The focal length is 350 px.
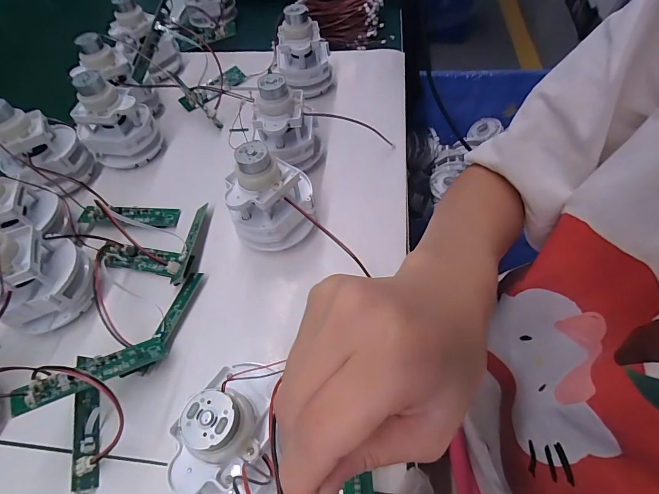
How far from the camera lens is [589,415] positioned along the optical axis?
0.218m

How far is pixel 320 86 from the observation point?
1.322ft

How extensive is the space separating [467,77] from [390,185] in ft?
1.754

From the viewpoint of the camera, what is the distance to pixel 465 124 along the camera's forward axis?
0.808 meters

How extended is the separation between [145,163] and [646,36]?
40.6 cm

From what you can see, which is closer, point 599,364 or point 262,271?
point 599,364

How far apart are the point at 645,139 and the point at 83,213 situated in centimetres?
41.3

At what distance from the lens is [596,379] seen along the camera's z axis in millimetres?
211

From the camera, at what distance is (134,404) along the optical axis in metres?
0.241

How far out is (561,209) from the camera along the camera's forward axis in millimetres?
238

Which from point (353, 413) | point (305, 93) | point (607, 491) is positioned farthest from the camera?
point (305, 93)

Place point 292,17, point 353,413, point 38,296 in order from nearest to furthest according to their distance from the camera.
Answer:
point 353,413 → point 38,296 → point 292,17

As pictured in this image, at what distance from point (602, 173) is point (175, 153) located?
0.376 metres

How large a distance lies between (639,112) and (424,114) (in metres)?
0.610

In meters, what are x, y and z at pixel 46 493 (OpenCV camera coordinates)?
(-0.189, 0.164, 0.234)

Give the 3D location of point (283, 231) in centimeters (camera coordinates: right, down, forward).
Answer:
(-3.7, -1.3, 28.1)

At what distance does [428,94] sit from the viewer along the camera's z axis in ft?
2.403

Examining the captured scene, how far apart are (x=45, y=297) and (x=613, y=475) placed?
0.387 metres

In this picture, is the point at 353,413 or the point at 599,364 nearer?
the point at 353,413

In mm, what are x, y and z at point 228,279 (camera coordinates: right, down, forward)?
(-82, 26, 284)

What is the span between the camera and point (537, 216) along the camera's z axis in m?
0.251

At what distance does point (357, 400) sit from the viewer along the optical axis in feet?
0.325

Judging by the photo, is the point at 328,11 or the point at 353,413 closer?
the point at 353,413
